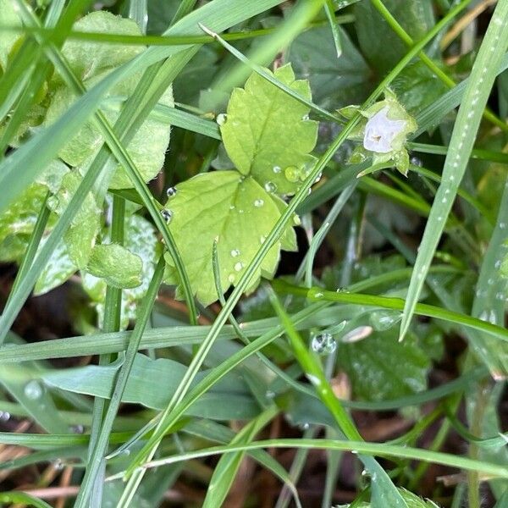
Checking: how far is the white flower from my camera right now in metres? 0.15
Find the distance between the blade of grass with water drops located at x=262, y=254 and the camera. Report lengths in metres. 0.15
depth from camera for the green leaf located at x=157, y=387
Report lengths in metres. 0.17
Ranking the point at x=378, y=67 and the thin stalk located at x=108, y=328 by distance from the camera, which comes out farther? point at x=378, y=67
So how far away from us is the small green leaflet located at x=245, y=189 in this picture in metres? 0.17
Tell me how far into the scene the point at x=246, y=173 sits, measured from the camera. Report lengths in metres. 0.17
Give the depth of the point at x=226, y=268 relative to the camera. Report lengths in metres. 0.16
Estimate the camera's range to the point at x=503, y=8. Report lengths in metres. 0.15
